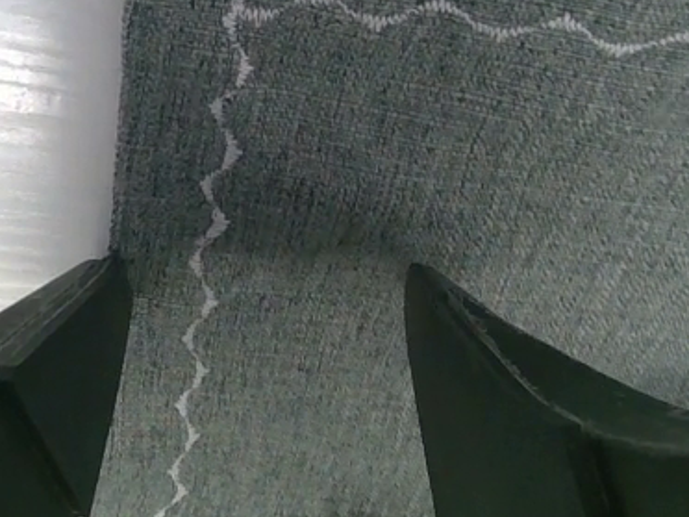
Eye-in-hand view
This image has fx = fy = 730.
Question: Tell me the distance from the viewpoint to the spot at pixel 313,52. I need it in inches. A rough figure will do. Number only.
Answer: 5

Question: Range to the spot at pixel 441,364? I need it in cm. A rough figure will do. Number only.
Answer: 12

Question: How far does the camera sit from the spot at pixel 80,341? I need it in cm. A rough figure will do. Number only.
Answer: 12

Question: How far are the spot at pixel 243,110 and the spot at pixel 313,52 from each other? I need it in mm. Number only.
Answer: 16

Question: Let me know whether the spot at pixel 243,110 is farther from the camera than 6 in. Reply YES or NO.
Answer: NO.

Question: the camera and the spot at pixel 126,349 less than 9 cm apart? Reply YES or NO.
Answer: NO.

